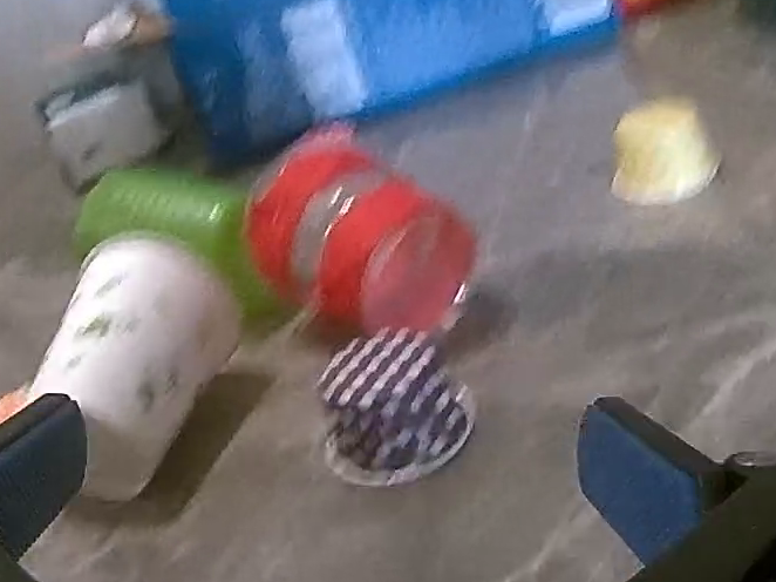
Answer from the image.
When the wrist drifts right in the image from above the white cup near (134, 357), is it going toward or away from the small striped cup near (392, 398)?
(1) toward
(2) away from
(1)
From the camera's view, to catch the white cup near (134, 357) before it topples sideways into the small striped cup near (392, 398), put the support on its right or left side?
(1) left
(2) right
(2)
